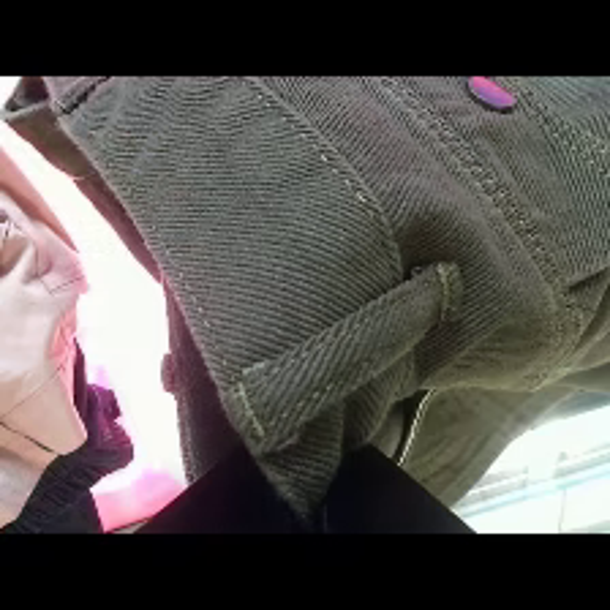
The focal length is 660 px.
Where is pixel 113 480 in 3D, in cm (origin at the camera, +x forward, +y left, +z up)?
(49.6, 13.0, -12.5)

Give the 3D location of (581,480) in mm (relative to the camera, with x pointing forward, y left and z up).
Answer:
(449, -204, -114)

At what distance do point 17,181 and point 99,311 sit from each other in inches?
3.70

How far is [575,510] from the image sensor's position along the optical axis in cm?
46.1

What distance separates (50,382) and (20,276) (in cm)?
6.3

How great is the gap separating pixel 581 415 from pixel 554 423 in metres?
0.017

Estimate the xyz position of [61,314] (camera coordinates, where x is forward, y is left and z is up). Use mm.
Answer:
(379, 129, 1)

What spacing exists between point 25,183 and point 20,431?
0.146 metres

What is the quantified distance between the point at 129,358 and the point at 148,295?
0.052m

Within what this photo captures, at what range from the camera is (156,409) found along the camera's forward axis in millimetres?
457

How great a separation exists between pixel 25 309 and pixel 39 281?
0.059 ft

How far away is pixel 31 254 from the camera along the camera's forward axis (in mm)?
379

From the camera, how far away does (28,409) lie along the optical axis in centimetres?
38.0

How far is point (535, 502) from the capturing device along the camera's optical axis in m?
0.463

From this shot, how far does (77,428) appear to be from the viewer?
384 millimetres

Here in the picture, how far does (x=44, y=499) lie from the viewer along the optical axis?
432mm

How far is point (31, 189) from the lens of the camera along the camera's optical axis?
38.5cm

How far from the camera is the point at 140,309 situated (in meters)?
0.418
